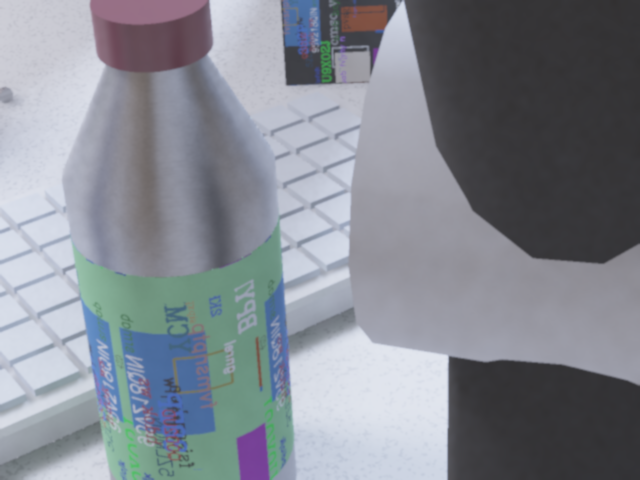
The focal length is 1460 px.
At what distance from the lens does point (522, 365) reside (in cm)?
28.3

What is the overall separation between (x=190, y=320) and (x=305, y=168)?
0.199 metres

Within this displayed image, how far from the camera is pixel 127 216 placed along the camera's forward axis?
0.368m

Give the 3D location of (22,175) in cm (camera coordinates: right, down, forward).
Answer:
(-12.5, -2.7, 61.3)

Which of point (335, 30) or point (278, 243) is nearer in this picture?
point (278, 243)

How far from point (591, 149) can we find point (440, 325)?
0.208 ft

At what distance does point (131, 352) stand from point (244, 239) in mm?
45

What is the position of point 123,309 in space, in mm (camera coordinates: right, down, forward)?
(-52, 18, 385)

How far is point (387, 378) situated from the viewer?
1.606 ft

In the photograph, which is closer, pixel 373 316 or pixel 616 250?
pixel 616 250

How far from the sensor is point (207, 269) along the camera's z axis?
0.377 m

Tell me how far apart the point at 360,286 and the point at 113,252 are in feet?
0.390

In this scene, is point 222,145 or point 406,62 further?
point 222,145

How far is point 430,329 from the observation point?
0.909 feet

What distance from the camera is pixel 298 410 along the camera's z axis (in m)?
0.477

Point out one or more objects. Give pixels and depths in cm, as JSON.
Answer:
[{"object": "bottle", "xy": [179, 256], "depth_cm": 37.3}]

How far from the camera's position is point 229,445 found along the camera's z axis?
41.1 centimetres

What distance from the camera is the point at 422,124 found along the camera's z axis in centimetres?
26.2
